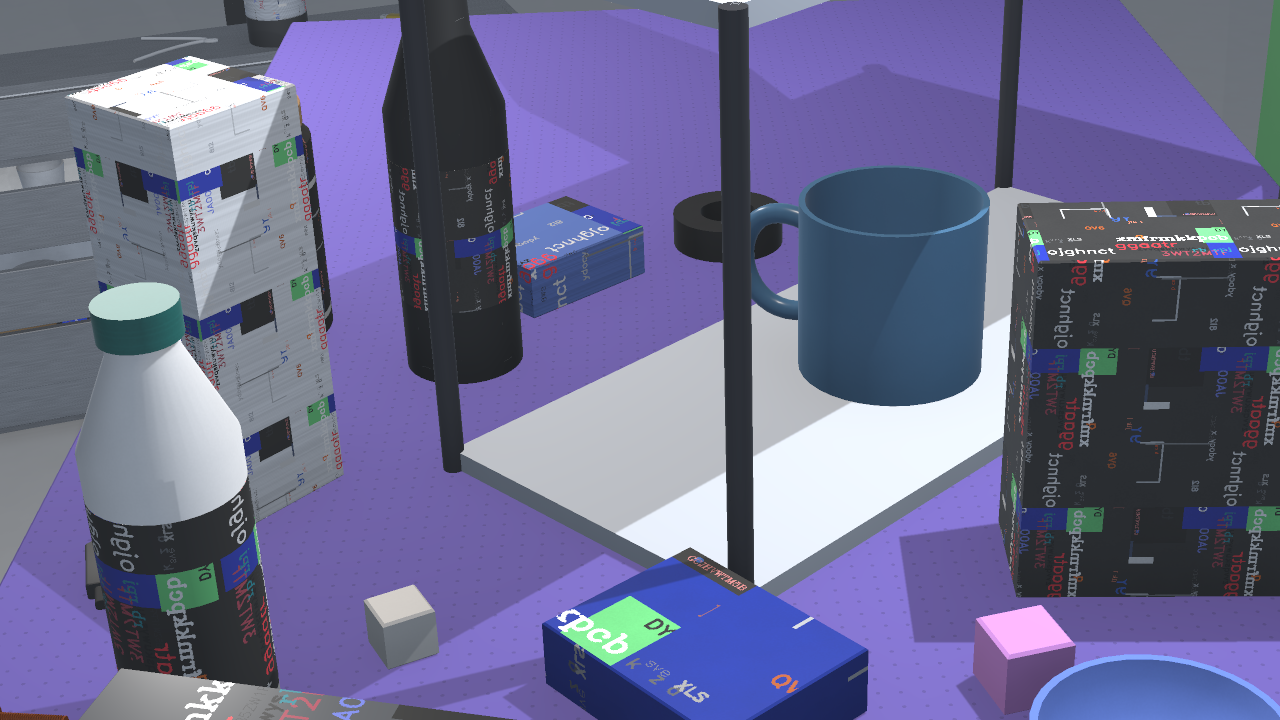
Prompt: Estimate how far from the lens the block located at 1019,655 is. Use centimetres.
Response: 68.4 centimetres

Prompt: Give the depth of the box located at 227,244 relative to the camera. Use centimetres.
Response: 78.0 centimetres

Prompt: Distance of the bottle located at 170,501 from the lens? Use centimetres.
Response: 63.4 centimetres

Prompt: Which of these two is further from the camera: pixel 1161,69, pixel 326,709?
Response: pixel 1161,69

Prompt: What's the depth of pixel 457,303 in this frame? Use centimetres.
Response: 92.9 centimetres

Prompt: Check if pixel 354,203 is closer to camera than pixel 943,439.
Response: no

Prompt: Range to pixel 884,15? Use centimetres.
Response: 149.0 centimetres

